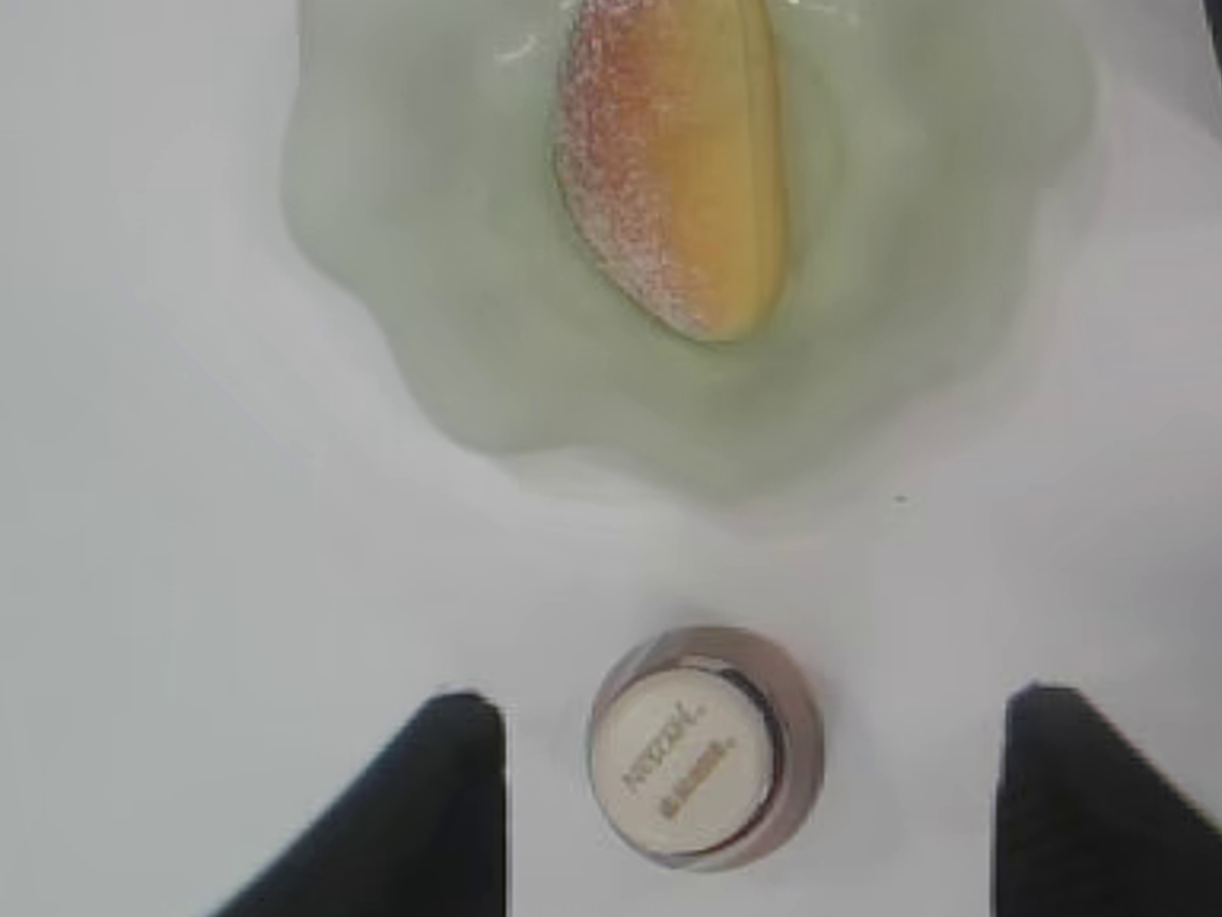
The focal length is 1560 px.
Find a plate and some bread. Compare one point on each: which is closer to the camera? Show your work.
Plate: pixel (930, 46), depth ≈ 45.9 cm
Bread: pixel (669, 154), depth ≈ 41.0 cm
Depths: 41.0 < 45.9
Closer: bread
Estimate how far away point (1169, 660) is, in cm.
44.2
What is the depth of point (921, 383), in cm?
42.0
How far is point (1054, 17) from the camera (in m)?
0.425
